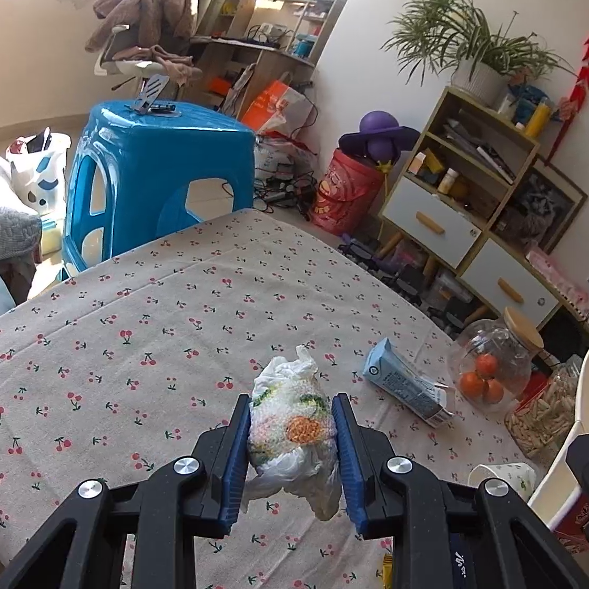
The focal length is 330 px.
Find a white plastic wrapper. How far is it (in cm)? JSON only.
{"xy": [292, 446], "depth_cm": 9.2}
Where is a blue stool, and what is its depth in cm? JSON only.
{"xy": [148, 159], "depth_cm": 40.6}
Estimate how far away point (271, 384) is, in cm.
11.0
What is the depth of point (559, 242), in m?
1.01
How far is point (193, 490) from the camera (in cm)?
7.1
